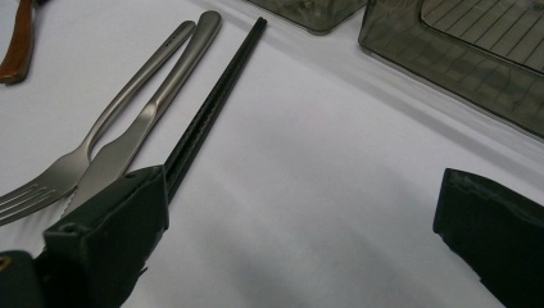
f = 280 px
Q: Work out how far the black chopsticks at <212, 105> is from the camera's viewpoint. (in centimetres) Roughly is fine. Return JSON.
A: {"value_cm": 17}
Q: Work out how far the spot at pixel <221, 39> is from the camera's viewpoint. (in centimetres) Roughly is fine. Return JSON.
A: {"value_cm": 21}
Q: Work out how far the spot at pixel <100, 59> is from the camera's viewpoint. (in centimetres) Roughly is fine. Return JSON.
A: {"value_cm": 20}
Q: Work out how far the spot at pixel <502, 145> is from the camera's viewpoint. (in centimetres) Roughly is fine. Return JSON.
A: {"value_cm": 14}
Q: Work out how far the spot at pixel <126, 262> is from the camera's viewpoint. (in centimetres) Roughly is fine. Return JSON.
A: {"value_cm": 6}
